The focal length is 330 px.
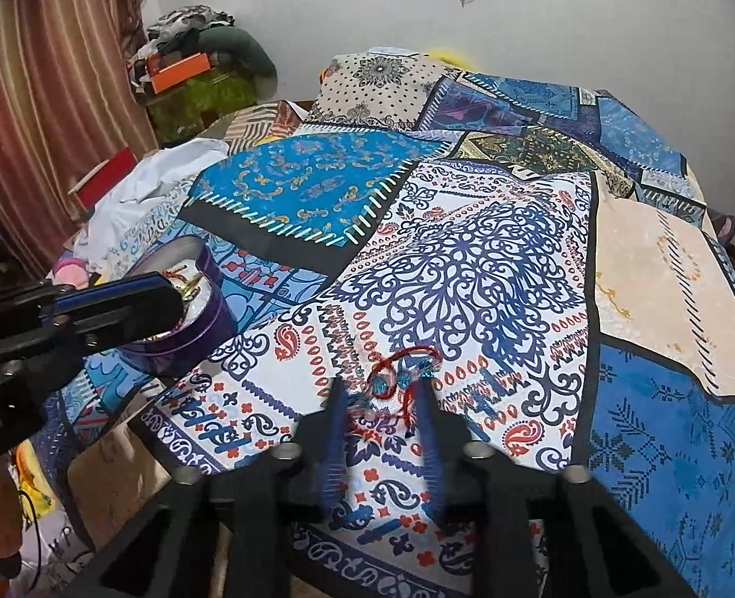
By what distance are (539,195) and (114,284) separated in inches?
9.29

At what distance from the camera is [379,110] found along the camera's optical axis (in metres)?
0.498

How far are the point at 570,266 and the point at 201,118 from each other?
1.440 metres

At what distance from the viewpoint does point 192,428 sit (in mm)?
109

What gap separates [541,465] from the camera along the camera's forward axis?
0.091 meters

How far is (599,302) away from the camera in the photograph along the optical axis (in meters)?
0.144

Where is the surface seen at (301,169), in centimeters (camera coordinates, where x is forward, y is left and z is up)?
(31.2, 6.8, 13.3)

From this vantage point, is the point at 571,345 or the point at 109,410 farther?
the point at 109,410

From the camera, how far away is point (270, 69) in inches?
52.44

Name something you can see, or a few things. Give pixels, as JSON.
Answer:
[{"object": "red thread bracelet", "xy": [397, 371]}, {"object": "striped curtain", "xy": [43, 91]}]

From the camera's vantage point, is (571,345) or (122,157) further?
(122,157)

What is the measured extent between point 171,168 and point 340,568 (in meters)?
0.952

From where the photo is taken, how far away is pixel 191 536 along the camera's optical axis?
4.6 centimetres

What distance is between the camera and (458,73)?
54.0 centimetres

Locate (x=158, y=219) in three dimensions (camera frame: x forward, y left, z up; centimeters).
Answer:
(31.4, 24.2, 9.3)

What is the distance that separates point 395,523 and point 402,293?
0.320ft

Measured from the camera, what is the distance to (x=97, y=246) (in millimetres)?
561

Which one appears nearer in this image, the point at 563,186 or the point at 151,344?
the point at 151,344
